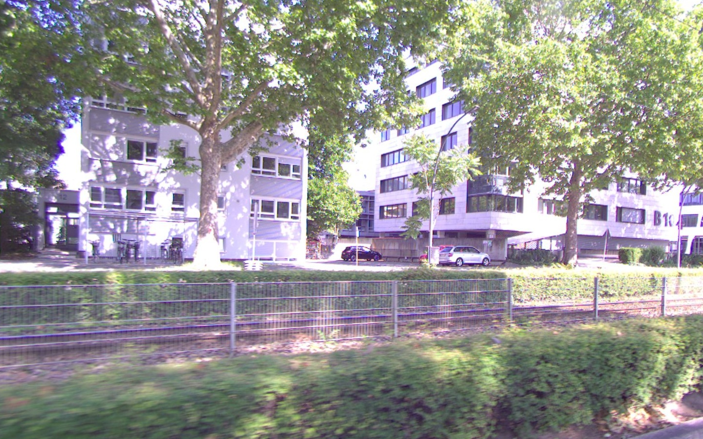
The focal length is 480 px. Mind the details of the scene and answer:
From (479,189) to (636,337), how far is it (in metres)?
43.6

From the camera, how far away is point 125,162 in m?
29.7

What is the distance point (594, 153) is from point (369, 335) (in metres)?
25.2

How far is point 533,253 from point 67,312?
35133 mm

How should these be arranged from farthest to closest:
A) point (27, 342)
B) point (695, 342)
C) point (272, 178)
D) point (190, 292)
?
1. point (272, 178)
2. point (190, 292)
3. point (27, 342)
4. point (695, 342)

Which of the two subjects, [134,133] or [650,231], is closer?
[134,133]

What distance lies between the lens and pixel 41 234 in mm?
31931

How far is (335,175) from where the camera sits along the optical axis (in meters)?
49.5

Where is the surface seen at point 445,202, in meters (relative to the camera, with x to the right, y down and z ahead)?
(10.97, -1.89, 55.81)

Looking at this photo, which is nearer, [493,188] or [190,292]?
[190,292]

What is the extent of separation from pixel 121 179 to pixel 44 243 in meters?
8.00

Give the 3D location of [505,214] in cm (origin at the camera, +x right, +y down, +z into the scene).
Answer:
(1475, -49, 4580)

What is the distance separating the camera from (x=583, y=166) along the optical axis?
89.8 ft

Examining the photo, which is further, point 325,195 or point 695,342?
point 325,195

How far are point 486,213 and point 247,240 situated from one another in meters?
23.2

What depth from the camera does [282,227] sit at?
113 feet

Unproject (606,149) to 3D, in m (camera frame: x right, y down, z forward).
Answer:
(13.85, -3.67, 25.99)

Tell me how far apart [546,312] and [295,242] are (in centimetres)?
2570

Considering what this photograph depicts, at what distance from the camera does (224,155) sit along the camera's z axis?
2246 centimetres

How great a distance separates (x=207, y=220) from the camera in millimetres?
21199

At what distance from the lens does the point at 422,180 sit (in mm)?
29066

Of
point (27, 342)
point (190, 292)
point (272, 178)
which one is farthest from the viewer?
point (272, 178)

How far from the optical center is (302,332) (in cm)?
730
